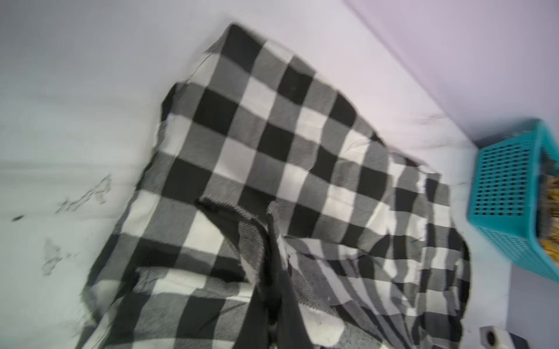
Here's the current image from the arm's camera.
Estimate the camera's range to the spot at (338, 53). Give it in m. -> 0.325 m.
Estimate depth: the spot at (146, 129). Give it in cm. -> 20.4 cm.
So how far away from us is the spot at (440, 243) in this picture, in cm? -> 37.5 cm.
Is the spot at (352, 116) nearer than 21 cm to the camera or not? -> No.
